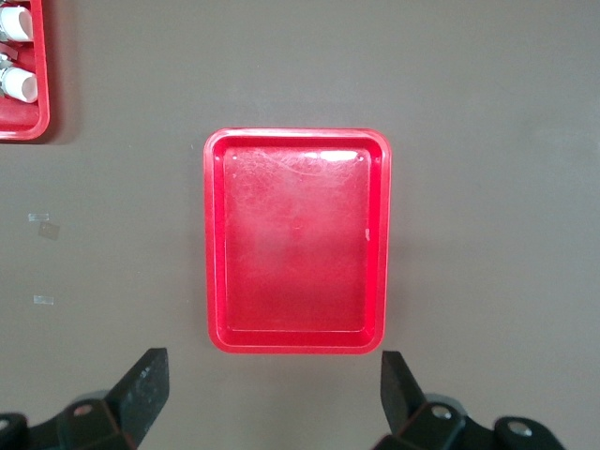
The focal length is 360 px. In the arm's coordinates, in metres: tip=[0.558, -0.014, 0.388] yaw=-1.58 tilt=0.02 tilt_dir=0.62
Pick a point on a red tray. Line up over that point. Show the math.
Red tray: at (294, 239)
Where the gripper would land: (295, 239)
Error right in the image: about -0.001 m
Error up in the image: about 0.000 m
Image right, in the arm's axes = (cos(yaw), sin(yaw)) = (cos(-1.58), sin(-1.58)) = (-0.009, -1.000)
Image up, in the arm's axes = (-sin(yaw), cos(yaw)) = (1.000, -0.009)
Move = error right * image right + error up * image up = -0.001 * (-0.009, -1.000) + 0.000 * (1.000, -0.009) = (0.000, 0.001) m
Target = tip + move = (0.558, -0.014) + (0.000, 0.001) = (0.558, -0.013) m
Length of the move = sqrt(0.000^2 + 0.001^2) = 0.001 m
Lined up to begin with (within 0.02 m)? 0.001 < 0.02, so yes
